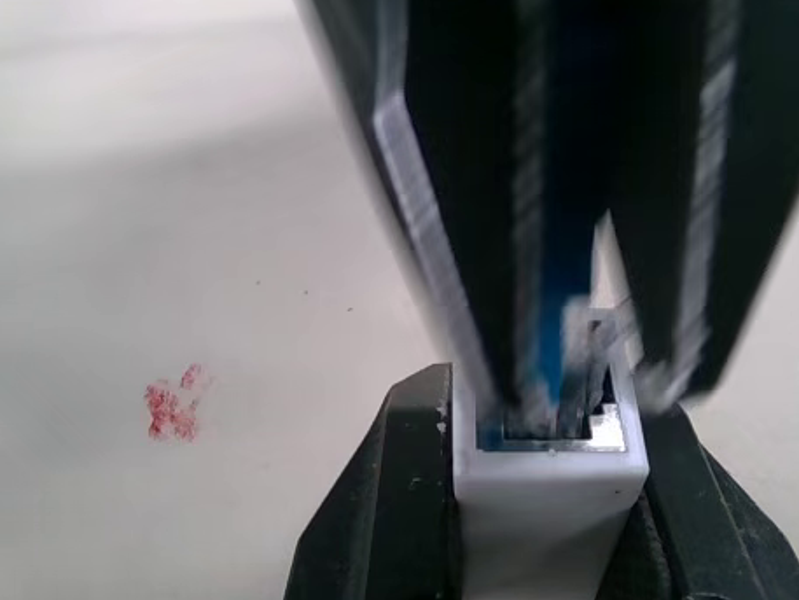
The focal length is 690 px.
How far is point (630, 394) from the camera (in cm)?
7.1
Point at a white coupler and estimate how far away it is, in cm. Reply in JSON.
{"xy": [551, 509], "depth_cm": 6.8}
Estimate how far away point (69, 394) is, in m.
0.115
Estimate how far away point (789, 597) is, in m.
0.060
